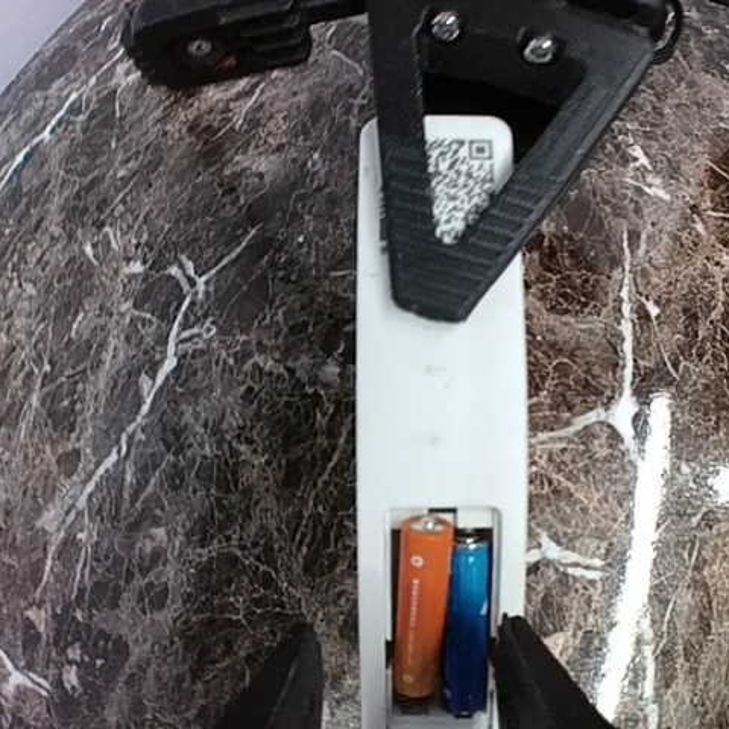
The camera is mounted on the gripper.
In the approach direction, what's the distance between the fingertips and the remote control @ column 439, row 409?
The remote control @ column 439, row 409 is 2.9 centimetres ahead.
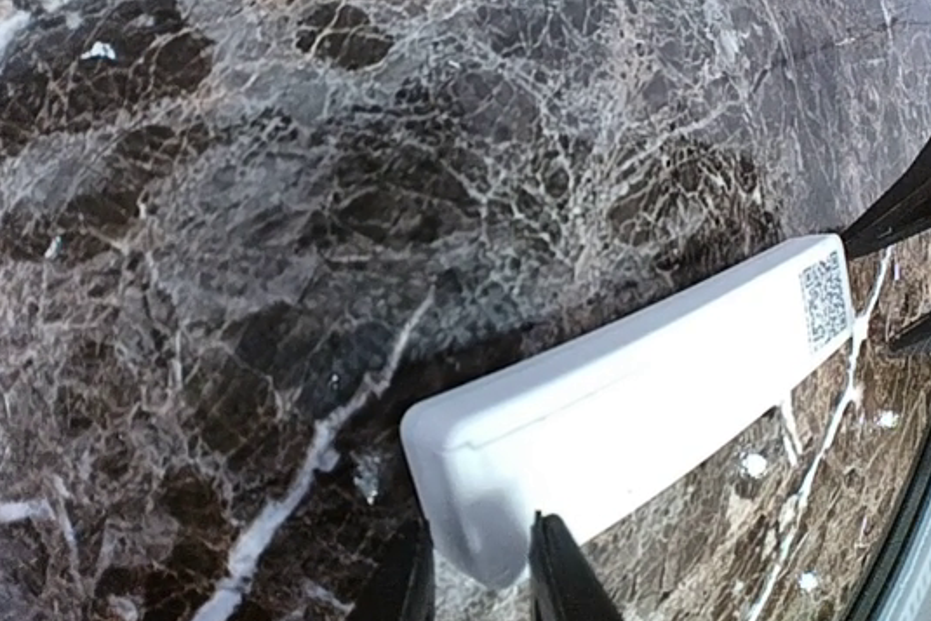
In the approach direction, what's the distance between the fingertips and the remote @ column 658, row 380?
The remote @ column 658, row 380 is 3.0 centimetres ahead.
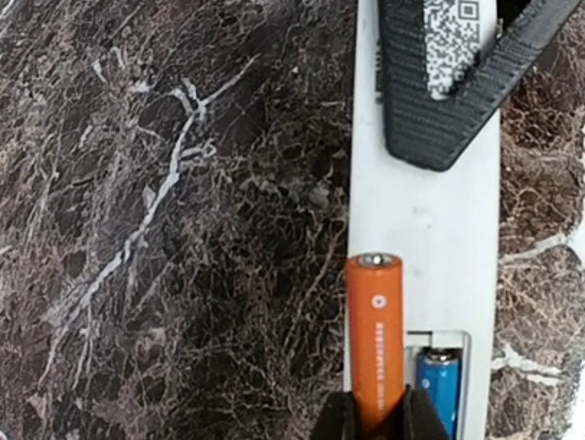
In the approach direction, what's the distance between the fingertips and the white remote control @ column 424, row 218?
The white remote control @ column 424, row 218 is 3.2 centimetres ahead.
